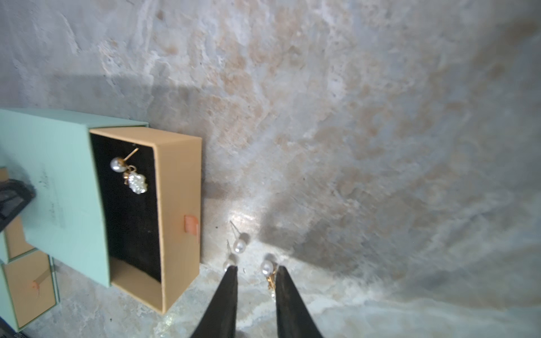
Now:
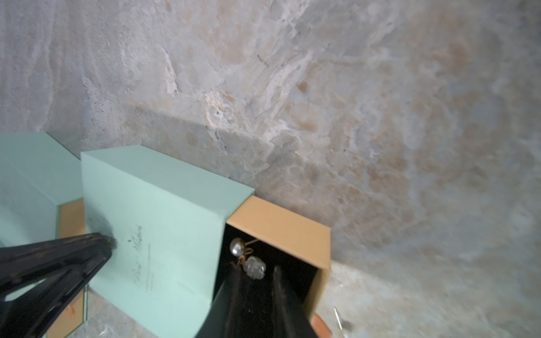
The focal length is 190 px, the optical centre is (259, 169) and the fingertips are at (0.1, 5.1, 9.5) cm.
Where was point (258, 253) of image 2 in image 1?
[140, 170]
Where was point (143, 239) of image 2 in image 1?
[48, 175]
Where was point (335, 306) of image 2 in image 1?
[230, 221]
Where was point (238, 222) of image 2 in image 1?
[102, 131]
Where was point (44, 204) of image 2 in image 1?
out of view
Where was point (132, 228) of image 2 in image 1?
[38, 168]
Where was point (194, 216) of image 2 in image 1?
[68, 134]
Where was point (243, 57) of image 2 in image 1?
[115, 3]
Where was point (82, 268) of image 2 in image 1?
[1, 208]
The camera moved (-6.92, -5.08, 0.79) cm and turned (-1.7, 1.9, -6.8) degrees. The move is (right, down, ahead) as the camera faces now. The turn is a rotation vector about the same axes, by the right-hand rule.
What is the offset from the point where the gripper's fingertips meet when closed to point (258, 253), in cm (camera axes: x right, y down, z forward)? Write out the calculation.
In image 1: (140, 170)
Lens distortion: small
With the camera's turn undone = (140, 170) rotated by (1.7, -1.9, 6.8) degrees = (132, 150)
Shift in x = 132 - 258 = -126 px
Pixels from centre = 132 - 259 = -127 px
Depth = (focal length * move right - pixels from centre * move ahead) / shift = (190 * (-6.92) - (-127) * 0.79) / (-126) = (-1314.8 - (-100.33)) / (-126) = -1214.47 / (-126) = 9.6 cm
Right of the camera ≈ 0.0 cm
Down from the camera ≈ 4.0 cm
Offset = (right, down, depth) - fingertips = (0.0, 4.0, 9.6) - (0.1, 5.1, 9.5) = (-0.1, -1.1, 0.1) cm
If I closed now, would that point be between the fingertips? maybe
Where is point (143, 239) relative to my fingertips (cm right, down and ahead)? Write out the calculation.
In image 1: (48, 175)
Lens distortion: small
With the camera's turn undone = (48, 175) rotated by (1.7, -1.9, 6.8) degrees = (34, 143)
Shift in x = 34 - 143 = -109 px
Pixels from centre = 34 - 259 = -225 px
Depth = (focal length * move right - pixels from centre * move ahead) / shift = (190 * (-6.92) - (-225) * 0.79) / (-109) = (-1314.8 - (-177.75)) / (-109) = -1137.05 / (-109) = 10.4 cm
Right of the camera ≈ -6.3 cm
Down from the camera ≈ 3.6 cm
Offset = (right, down, depth) - fingertips = (-6.3, 3.6, 10.4) - (0.1, 5.1, 9.5) = (-6.4, -1.5, 0.9) cm
If I closed now, would that point be between the fingertips? no
